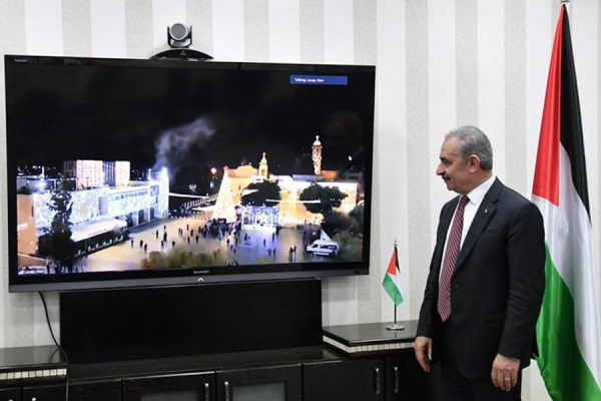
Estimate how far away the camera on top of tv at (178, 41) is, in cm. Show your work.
Opposite edges: (151, 56), (213, 58)
Real size ≈ 29.7 cm
Size in the image = √((213 - 151)² + (58 - 56)²) = 62 px
Focal length ≈ 740 px
Distance = focal length × real size / size in the image = 740 × 29.7 / 62 = 354.5 cm
